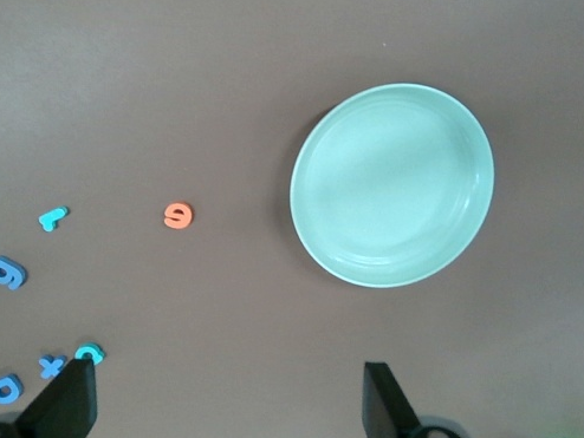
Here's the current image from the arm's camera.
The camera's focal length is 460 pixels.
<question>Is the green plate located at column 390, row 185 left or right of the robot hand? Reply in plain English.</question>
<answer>I'm going with right.</answer>
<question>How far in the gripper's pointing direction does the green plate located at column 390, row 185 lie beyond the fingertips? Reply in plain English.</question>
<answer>Around 29.2 centimeters to go.</answer>
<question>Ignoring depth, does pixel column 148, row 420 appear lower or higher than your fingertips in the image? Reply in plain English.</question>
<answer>In the image, pixel column 148, row 420 appears lower than the fingertips.</answer>
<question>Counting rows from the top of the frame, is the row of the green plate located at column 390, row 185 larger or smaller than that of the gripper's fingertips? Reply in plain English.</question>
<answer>The row number is smaller for the green plate located at column 390, row 185.</answer>
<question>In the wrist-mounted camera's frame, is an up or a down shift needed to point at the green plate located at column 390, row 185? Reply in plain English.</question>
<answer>Up, in its own frame.</answer>
